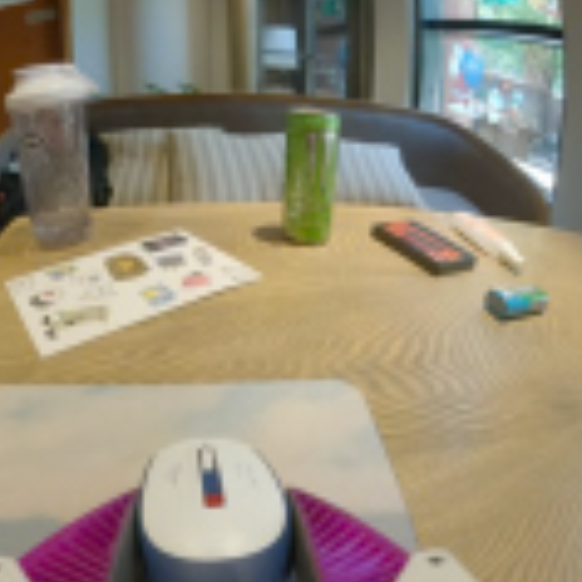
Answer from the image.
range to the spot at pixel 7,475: 18.4 cm
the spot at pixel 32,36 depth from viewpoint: 211.9 cm
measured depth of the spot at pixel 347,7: 238.0 cm
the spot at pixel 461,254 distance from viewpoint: 48.5 cm
